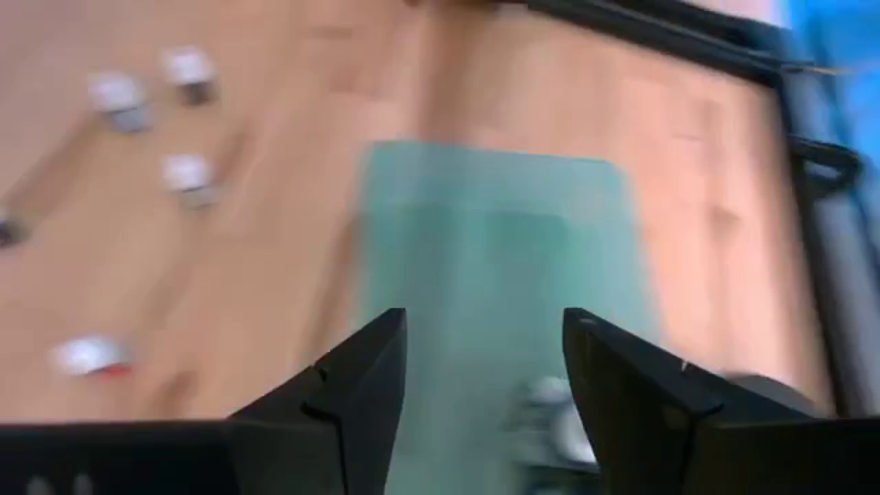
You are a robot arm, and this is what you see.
how far is the hand from the shallow green tray near [468, 289] at the finger tips
(1) 22.3 cm
(2) 15.2 cm
(3) 32.8 cm
(4) 10.3 cm
(1)
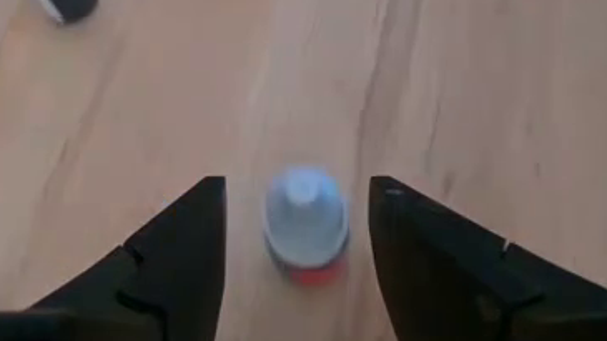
how far is the hand from the red-bodied bottle near [305, 218] at the finger tips
Report lengths in cm.
0.4 cm
